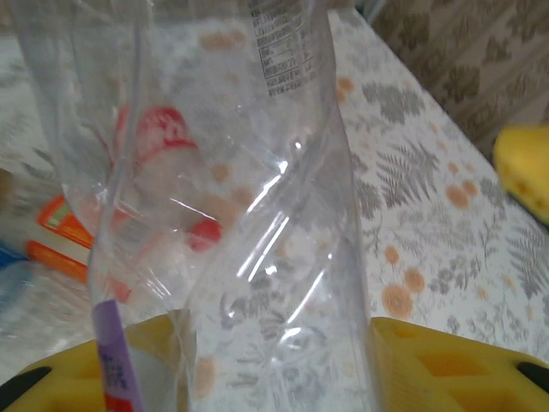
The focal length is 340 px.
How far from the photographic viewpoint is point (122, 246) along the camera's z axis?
256 mm

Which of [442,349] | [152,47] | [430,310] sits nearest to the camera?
[442,349]

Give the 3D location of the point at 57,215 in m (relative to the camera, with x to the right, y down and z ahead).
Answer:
(-0.150, 0.006, 0.226)

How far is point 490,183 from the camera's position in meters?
0.536

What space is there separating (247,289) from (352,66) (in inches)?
16.98

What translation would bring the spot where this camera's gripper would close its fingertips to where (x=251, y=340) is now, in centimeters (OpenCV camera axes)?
(-2.3, 7.6, 18.2)

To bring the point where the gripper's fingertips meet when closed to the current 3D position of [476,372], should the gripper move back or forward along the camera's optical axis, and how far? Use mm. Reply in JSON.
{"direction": "back", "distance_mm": 33}

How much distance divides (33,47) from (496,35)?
0.655 metres

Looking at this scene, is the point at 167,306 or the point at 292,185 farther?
the point at 292,185

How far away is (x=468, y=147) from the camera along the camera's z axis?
1.846 ft

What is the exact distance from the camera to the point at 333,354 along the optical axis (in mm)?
291

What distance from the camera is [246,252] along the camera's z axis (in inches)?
11.35

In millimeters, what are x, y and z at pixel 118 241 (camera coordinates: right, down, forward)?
(-123, 27, 257)

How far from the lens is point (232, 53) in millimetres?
378

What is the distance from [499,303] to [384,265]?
0.570 ft

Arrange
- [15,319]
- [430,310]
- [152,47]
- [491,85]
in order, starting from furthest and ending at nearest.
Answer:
[491,85] > [430,310] > [152,47] > [15,319]

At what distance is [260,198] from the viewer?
31.3cm

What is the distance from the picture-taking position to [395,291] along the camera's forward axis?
37.2cm

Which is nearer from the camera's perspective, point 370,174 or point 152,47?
point 152,47

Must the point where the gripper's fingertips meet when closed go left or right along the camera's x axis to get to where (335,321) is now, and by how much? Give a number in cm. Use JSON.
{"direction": "right", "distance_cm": 5.2}

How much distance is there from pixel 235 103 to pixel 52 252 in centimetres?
21.8

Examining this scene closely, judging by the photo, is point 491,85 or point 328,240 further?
point 491,85

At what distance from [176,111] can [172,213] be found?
106mm

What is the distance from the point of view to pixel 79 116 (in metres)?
0.287

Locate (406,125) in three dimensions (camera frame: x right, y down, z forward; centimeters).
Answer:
(20.4, -12.8, 52.7)

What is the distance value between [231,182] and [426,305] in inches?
10.28

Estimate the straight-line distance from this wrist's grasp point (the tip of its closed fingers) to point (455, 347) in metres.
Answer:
0.043
